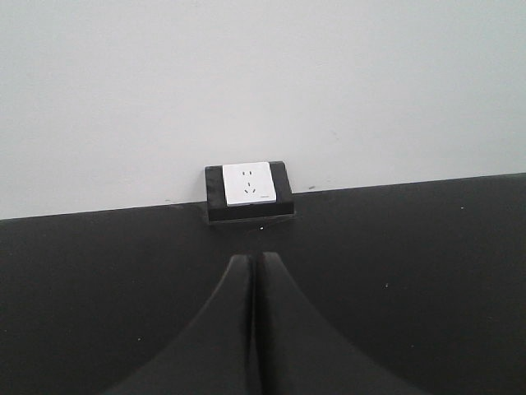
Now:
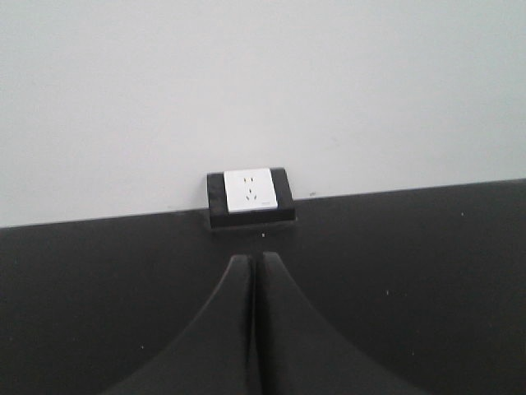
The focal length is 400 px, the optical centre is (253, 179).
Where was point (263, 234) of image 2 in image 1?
[262, 228]
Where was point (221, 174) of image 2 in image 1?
[219, 167]
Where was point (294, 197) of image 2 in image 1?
[293, 191]
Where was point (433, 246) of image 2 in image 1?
[433, 240]
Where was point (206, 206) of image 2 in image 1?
[204, 200]
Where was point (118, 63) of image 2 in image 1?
[115, 53]
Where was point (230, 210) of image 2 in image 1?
[229, 203]
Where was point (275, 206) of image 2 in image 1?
[274, 199]
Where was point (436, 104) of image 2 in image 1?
[437, 97]
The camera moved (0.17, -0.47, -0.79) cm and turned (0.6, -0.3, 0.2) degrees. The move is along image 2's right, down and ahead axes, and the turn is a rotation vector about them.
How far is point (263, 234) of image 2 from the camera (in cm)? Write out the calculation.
Match in image 1: (262, 228)
Lens distortion: small
Corrected for the turn = (262, 228) rotated by (-0.6, 0.3, -0.2) degrees = (264, 232)
Shift in y = 232 - 234 = -2 px, too small to triangulate
Depth ≈ 64.8 cm
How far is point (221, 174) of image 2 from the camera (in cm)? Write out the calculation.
Match in image 1: (219, 167)
Lens distortion: small
Corrected for the turn = (219, 167) rotated by (-0.6, 0.3, -0.2) degrees = (221, 171)
Shift in y = 171 - 174 = -3 px, too small to triangulate
Depth ≈ 72.1 cm
